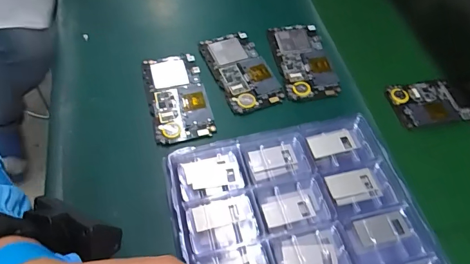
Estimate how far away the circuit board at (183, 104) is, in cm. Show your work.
Edge pixels: (169, 56), (187, 141)
Real size ≈ 10.2 cm
Size in the image = √((187 - 169)² + (141 - 56)²) = 87 px
Focal length ≈ 390 px
Depth = focal length × real size / size in the image = 390 × 10.2 / 87 = 45.7 cm
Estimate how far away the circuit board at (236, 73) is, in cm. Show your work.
Edge pixels: (222, 36), (262, 108)
Real size ≈ 10.1 cm
Size in the image = √((262 - 222)² + (108 - 36)²) = 82 px
Depth = focal length × real size / size in the image = 390 × 10.1 / 82 = 48.0 cm
